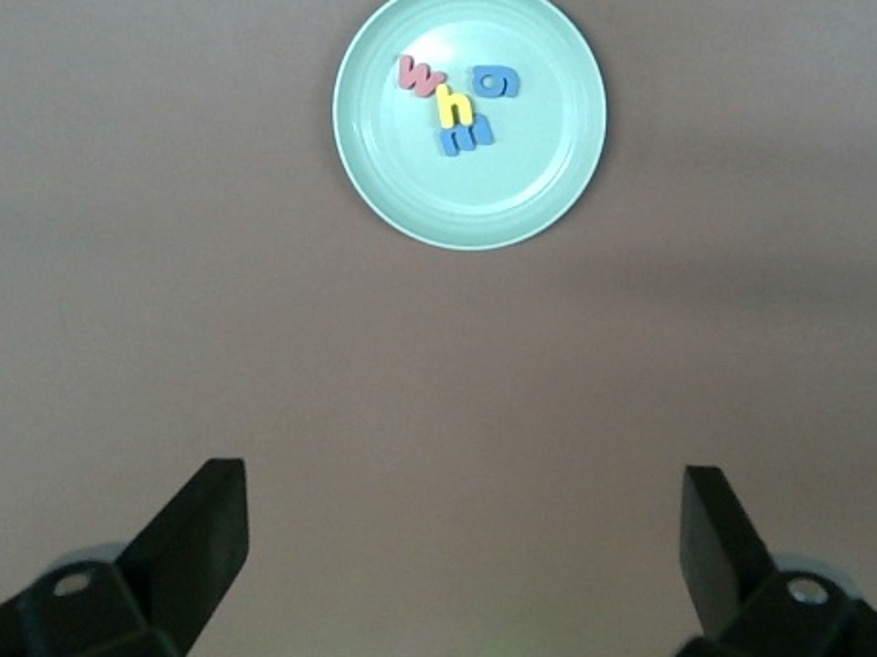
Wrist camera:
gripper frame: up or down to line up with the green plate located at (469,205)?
Up
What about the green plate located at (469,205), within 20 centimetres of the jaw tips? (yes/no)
No
